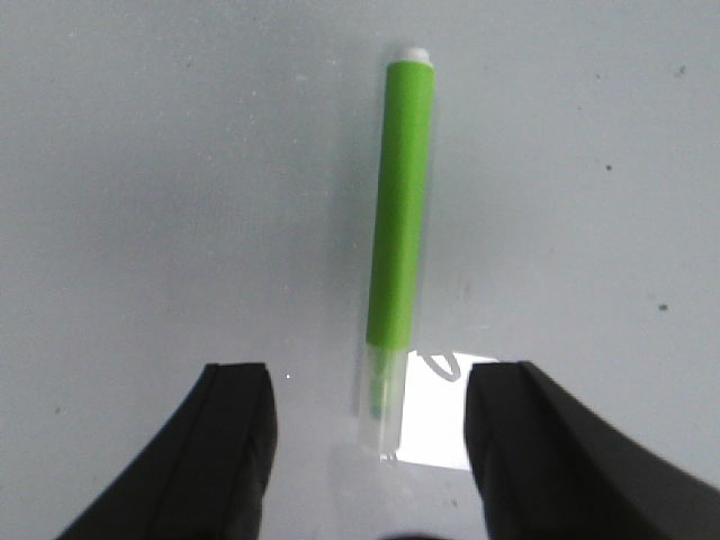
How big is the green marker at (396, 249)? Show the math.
True span ≈ 14.7 cm
Opposite edges: (380, 452), (412, 48)
Span in the image = sqrt((412 - 380)^2 + (452 - 48)^2) = 405 px
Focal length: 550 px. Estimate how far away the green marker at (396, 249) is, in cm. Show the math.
Distance from the camera = focal length * true span / span in the image = 550 * 14.7 / 405 = 20.0 cm
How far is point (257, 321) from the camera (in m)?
0.203
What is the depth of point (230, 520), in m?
0.074
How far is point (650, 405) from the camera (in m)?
0.208
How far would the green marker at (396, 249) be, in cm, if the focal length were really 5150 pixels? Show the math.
Distance from the camera = focal length * true span / span in the image = 5150 * 14.7 / 405 = 186.9 cm
